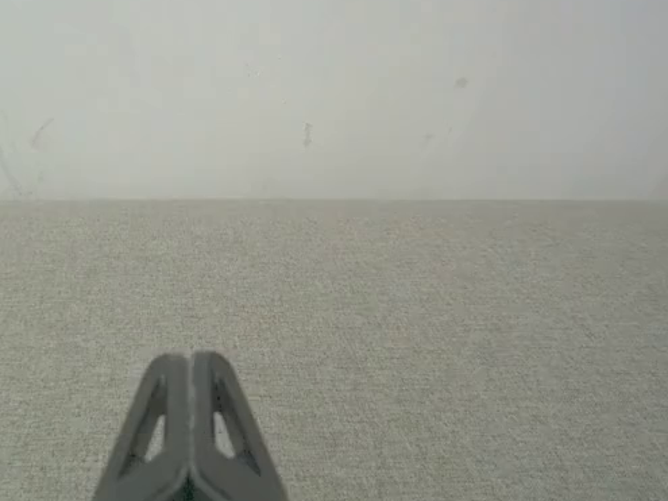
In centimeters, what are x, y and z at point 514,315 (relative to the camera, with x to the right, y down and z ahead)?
(8.3, 3.1, 33.0)

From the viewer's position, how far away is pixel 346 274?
13.69 inches

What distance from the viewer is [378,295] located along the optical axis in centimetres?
33.4

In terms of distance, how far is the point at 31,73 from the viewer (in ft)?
1.694

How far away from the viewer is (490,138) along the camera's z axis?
2.090ft

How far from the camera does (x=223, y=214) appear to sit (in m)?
0.399

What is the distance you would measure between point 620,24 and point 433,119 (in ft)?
0.540

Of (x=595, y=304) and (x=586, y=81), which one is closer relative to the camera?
(x=595, y=304)

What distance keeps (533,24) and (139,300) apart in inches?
16.85

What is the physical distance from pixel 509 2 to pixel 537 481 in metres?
0.435

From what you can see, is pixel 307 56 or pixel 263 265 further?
pixel 307 56

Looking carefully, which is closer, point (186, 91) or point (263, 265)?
point (263, 265)

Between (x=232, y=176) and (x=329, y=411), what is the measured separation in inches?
14.95

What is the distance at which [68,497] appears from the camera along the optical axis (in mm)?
205

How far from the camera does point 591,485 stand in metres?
0.244

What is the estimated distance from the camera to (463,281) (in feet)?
1.157

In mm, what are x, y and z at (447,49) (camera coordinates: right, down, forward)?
(91, -166, 580)

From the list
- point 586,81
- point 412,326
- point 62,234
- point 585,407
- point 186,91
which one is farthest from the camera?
point 586,81

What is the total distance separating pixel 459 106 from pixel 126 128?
0.955 ft

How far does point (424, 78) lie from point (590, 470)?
1.338 ft

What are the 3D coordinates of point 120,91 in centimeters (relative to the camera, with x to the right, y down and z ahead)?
(-17.8, -13.4, 54.0)

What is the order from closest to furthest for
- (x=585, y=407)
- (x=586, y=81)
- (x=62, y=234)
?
(x=585, y=407)
(x=62, y=234)
(x=586, y=81)

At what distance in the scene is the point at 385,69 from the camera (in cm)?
57.8
